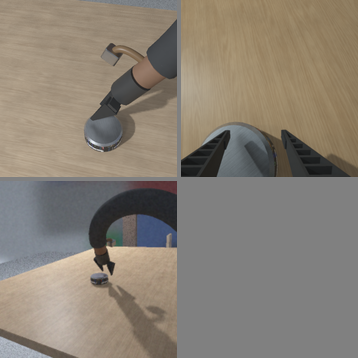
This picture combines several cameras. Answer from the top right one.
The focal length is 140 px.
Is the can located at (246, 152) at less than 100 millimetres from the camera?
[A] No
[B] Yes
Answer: [A] No
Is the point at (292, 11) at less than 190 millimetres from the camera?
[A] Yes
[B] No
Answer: [B] No
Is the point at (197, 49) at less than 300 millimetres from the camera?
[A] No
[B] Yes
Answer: [B] Yes
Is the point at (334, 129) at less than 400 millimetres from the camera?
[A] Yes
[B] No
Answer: [A] Yes
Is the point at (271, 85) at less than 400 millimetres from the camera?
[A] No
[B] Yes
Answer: [B] Yes
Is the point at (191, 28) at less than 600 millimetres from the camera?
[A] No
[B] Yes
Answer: [B] Yes
